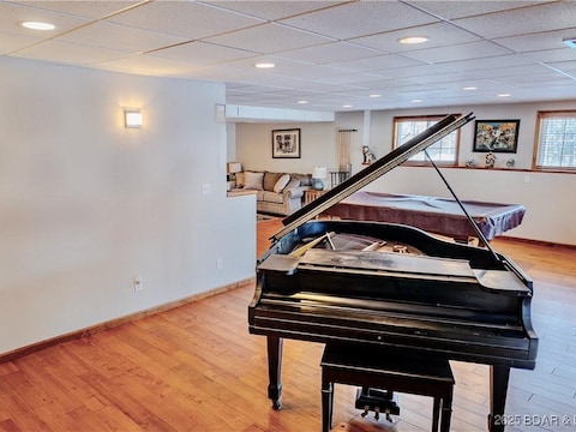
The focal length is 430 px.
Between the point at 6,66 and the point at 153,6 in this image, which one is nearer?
the point at 153,6

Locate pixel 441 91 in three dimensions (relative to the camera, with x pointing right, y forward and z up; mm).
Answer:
(1800, 5265, 1472)

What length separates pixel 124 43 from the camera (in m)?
2.47

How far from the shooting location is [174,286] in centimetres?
426

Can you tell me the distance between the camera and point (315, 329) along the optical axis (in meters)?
2.21

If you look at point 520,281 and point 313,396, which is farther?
point 313,396

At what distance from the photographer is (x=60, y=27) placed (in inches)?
81.4

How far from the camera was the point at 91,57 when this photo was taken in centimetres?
286

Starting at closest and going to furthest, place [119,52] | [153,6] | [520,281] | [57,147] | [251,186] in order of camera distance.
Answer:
[153,6] < [520,281] < [119,52] < [57,147] < [251,186]

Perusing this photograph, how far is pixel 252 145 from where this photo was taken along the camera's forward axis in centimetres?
1104

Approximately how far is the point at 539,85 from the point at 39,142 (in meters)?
4.89

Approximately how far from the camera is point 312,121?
924cm

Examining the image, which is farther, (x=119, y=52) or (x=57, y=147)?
(x=57, y=147)

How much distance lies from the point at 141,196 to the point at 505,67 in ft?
10.5

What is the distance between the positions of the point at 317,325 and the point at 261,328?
0.31m

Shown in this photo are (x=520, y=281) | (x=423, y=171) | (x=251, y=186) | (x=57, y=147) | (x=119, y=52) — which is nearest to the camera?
(x=520, y=281)

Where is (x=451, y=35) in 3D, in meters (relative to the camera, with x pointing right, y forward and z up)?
(0.88, 2.40, 0.97)

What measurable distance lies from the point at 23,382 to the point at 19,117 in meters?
1.88

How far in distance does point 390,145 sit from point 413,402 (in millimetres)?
6469

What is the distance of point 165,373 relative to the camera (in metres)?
3.05

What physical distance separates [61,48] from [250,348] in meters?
2.54

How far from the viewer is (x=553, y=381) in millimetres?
3197

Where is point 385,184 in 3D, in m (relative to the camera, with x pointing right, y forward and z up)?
(1.91, 8.65, 0.63)
